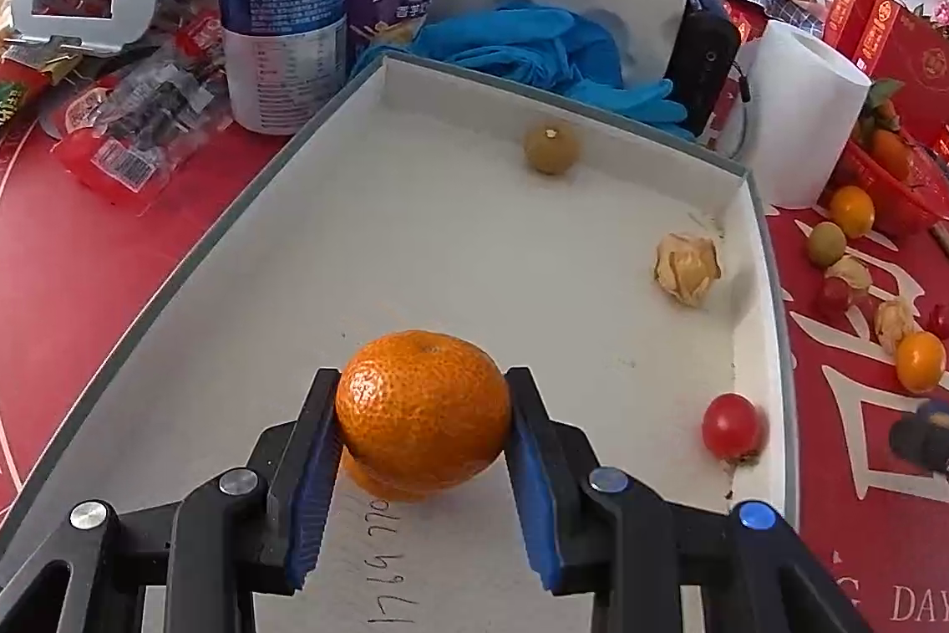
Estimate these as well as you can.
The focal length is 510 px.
is the mandarin @ column 422, row 402 thinner than 8cm across
True or false?
true
Identify the one closer to the camera: the green fruit @ column 825, row 247 or the cherry tomato @ column 733, row 425.
the cherry tomato
Which is farther away in this picture, the mandarin @ column 422, row 402 or the white tray?
the white tray
